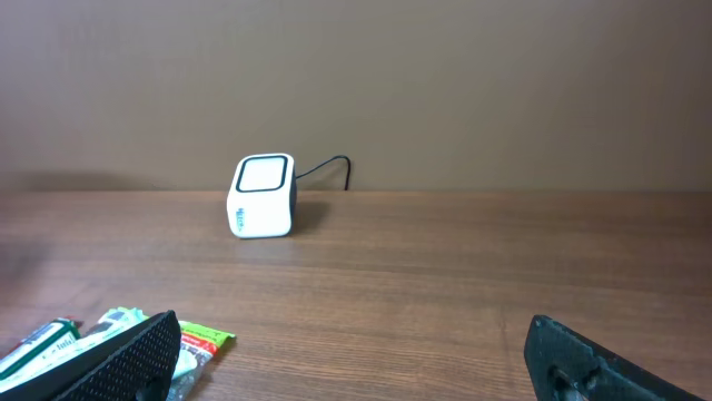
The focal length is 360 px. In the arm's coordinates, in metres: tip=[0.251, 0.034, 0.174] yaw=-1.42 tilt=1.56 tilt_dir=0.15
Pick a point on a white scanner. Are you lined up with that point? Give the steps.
White scanner: pixel (263, 188)
Going straight down, the gripper lands: below the picture
Error right in the picture: about -0.137 m
Error up in the picture: about 0.399 m
Picture right, in the arm's axes = (cos(yaw), sin(yaw)) = (cos(-1.42), sin(-1.42)) = (0.150, -0.989)
Picture up, in the arm's axes = (-sin(yaw), cos(yaw)) = (0.989, 0.150)
Move = error right * picture right + error up * picture up = -0.137 * (0.150, -0.989) + 0.399 * (0.989, 0.150) = (0.374, 0.195) m
Goal = tip + move = (0.251, 0.034) + (0.374, 0.195) = (0.625, 0.229) m
Distance to move = sqrt(0.374^2 + 0.195^2) = 0.422 m
Lined up (within 0.02 m)? 0.422 >= 0.02, so no
